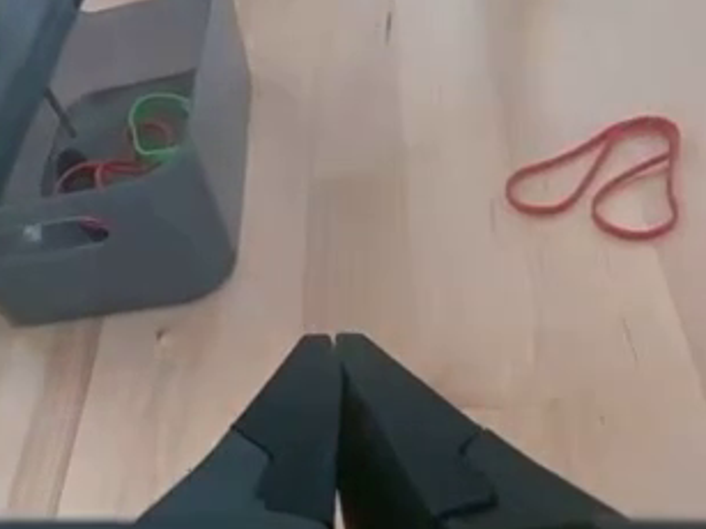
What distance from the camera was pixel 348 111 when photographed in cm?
39.3

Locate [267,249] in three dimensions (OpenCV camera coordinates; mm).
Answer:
(-40, -7, 340)

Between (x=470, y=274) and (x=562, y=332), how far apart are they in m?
0.044

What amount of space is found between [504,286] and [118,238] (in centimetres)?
15.4

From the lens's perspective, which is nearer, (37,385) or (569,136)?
(37,385)

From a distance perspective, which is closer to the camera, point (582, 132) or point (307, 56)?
point (582, 132)

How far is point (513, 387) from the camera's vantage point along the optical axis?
0.897 ft

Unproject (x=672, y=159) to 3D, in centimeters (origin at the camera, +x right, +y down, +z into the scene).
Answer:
(13.2, -4.4, 32.9)

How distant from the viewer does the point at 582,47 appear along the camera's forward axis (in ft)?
1.282

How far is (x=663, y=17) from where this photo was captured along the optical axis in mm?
393

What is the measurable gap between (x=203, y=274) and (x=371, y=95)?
0.143 metres

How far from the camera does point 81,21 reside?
0.422 m

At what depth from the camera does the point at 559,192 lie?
0.330m

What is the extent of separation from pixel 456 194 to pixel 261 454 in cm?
28.0

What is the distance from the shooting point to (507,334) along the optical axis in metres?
0.288

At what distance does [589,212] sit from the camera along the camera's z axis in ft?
1.047

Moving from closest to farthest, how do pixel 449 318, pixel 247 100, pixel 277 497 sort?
pixel 277 497
pixel 449 318
pixel 247 100

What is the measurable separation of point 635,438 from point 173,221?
181 mm

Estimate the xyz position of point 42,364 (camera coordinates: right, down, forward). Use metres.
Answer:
(-0.140, 0.045, 0.322)

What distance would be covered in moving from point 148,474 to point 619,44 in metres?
0.300

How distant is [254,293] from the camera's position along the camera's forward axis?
32.4cm

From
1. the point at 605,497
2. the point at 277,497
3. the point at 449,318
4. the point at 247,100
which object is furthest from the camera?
the point at 247,100
